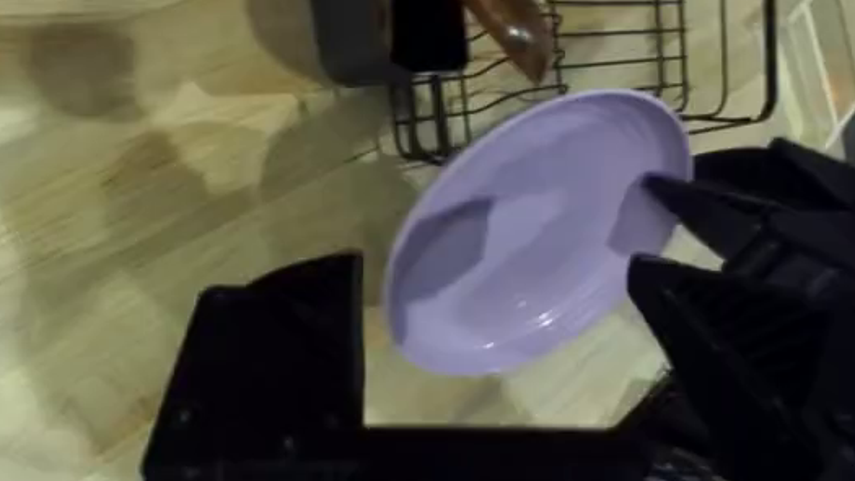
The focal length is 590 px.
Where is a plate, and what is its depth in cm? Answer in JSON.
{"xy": [531, 227], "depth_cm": 31.3}
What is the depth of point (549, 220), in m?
0.315
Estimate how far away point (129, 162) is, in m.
0.361
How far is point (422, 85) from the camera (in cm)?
46.4
